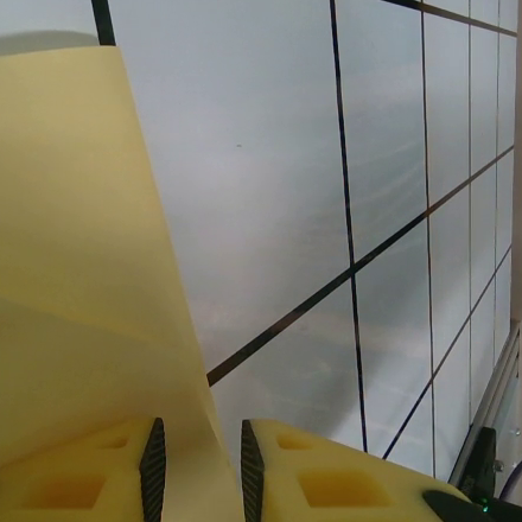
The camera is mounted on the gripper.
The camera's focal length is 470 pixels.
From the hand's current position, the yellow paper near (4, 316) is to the left.
